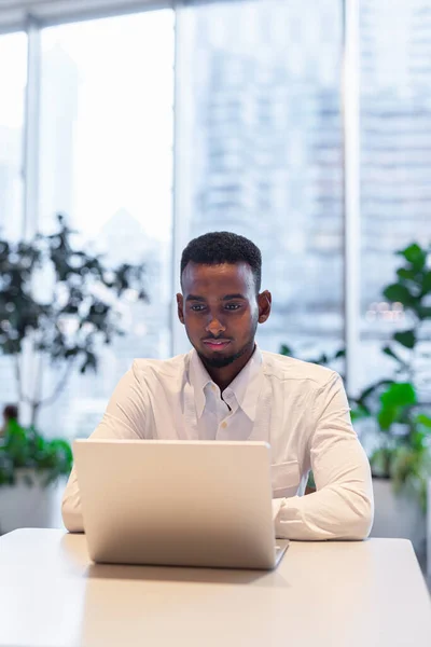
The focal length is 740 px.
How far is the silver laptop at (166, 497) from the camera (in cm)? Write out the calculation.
Endpoints: (81, 502), (272, 506)
Actual span ~ 29.6 cm
Apparent span = sqrt((272 - 81)**2 + (506 - 502)**2) = 191 px
Depth = focal length * actual span / apparent span = 740 * 29.6 / 191 = 114.7 cm
